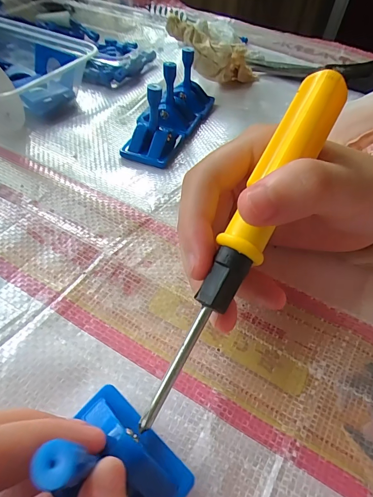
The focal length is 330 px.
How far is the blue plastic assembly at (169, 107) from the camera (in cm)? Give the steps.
Opposite edges: (193, 52), (121, 157)
Actual size parallel to the image plane ≈ 9.5 cm
Size in the image = √((193 - 121)² + (157 - 52)²) = 127 px
Distance = focal length · actual size / size in the image = 330 · 9.5 / 127 = 24.7 cm
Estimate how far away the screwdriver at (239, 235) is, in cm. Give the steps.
Opposite edges: (335, 70), (143, 432)
Actual size parallel to the image plane ≈ 15.1 cm
Size in the image = √((335 - 143)² + (432 - 70)²) = 410 px
Distance = focal length · actual size / size in the image = 330 · 15.1 / 410 = 12.2 cm
